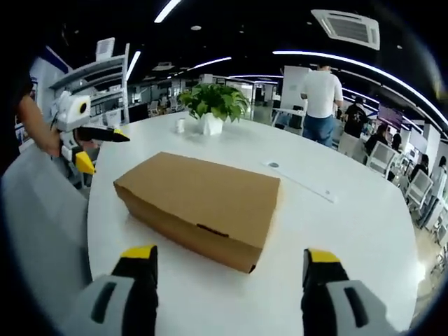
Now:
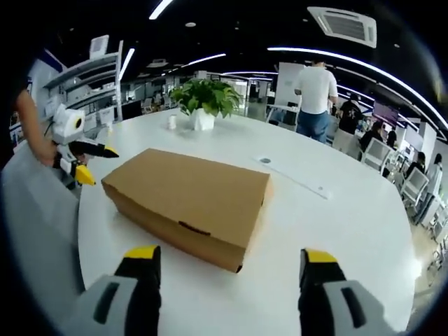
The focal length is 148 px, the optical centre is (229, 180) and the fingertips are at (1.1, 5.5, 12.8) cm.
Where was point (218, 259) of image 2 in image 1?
[231, 260]
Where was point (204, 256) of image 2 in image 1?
[217, 257]
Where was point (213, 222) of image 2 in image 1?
[229, 225]
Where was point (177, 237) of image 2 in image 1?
[190, 239]
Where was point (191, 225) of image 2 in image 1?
[210, 227]
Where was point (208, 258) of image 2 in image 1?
[221, 259]
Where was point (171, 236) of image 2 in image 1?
[183, 237]
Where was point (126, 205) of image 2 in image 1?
[138, 207]
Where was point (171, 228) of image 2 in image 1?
[184, 229]
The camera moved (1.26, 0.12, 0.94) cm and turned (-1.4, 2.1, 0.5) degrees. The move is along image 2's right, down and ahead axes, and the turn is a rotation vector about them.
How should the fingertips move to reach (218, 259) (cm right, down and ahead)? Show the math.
Match in image 1: (231, 260)
Lens distortion: small
With the camera's turn undone = (231, 260) rotated by (1.4, -2.1, -0.5) degrees = (226, 255)
Shift in x = 226 - 218 = 8 px, too small to triangulate
Depth by eye ~ 17.8 cm
Right of the camera ~ -1.5 cm
Down from the camera ~ 10.5 cm
From the fingertips = (right, down, depth) - fingertips = (-1.5, 10.5, 17.8) - (1.1, 5.5, 12.8) = (-2.6, 5.0, 5.0) cm
Between the fingers? no
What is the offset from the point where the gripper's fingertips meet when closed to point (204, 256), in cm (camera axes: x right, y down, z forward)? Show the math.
Match in image 1: (217, 257)
Lens distortion: small
With the camera's turn undone = (217, 257) rotated by (1.4, -2.1, -0.5) degrees = (212, 253)
Shift in x = 212 - 204 = 8 px, too small to triangulate
Depth by eye ~ 19.1 cm
Right of the camera ~ -3.6 cm
Down from the camera ~ 10.9 cm
From the fingertips = (right, down, depth) - fingertips = (-3.6, 10.9, 19.1) - (1.1, 5.5, 12.8) = (-4.7, 5.4, 6.3) cm
Between the fingers? no
